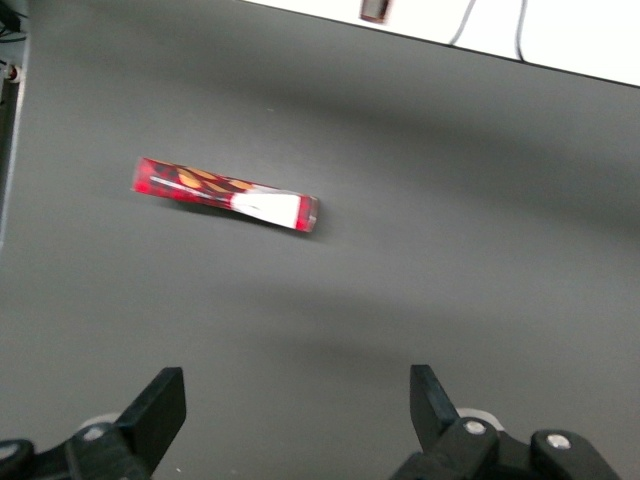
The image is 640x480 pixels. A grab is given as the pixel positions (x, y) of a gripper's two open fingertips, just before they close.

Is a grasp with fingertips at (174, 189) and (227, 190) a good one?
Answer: No

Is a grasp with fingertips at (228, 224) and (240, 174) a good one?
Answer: Yes

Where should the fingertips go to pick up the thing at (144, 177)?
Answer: [[226, 227], [234, 169]]

